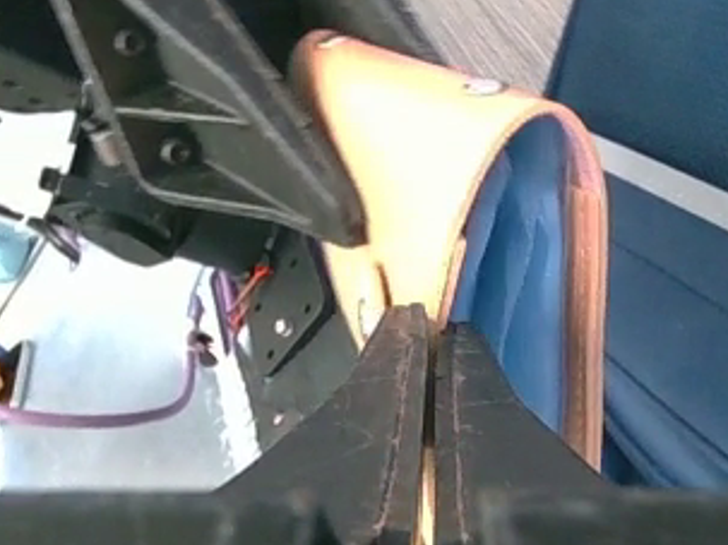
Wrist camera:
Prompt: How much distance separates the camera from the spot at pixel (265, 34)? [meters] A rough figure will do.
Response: I'd estimate 0.24 meters.

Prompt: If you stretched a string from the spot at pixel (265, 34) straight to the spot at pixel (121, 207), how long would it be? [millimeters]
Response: It comes to 307 millimeters.

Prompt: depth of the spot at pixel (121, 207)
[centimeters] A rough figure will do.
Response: Estimated at 52 centimeters.

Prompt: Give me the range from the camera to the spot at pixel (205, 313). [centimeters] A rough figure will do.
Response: It's about 67 centimeters away.

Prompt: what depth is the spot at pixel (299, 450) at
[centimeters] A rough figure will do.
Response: Somewhere near 9 centimeters.

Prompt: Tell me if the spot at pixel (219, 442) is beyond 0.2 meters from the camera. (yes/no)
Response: Yes.

